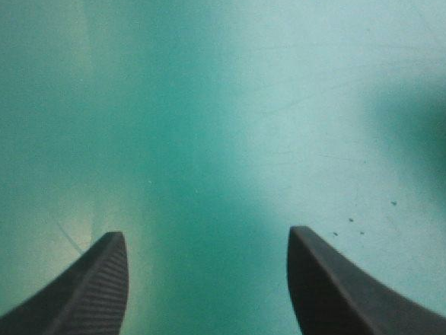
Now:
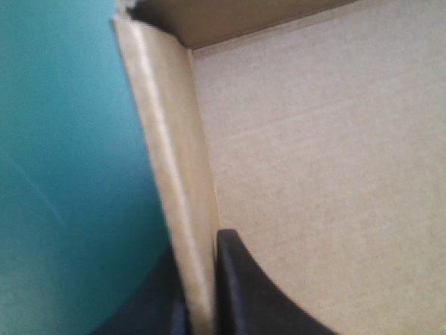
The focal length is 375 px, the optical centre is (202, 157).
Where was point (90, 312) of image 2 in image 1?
out of view
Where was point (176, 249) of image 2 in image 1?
moved
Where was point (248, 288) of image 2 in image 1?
on the gripper
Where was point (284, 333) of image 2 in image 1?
on the gripper
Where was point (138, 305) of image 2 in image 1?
on the gripper
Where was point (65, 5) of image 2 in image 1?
out of view
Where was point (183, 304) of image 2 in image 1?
on the gripper
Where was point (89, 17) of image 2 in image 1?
out of view
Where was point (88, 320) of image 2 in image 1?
out of view
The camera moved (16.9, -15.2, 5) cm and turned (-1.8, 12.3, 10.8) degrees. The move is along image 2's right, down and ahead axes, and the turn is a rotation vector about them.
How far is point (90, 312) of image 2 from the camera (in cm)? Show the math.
Match in image 1: out of view, so can't triangulate
Depth by eye ≈ 21.6 cm
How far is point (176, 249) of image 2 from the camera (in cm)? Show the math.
Match in image 1: it moved, so can't triangulate
Depth by eye ≈ 8.2 cm
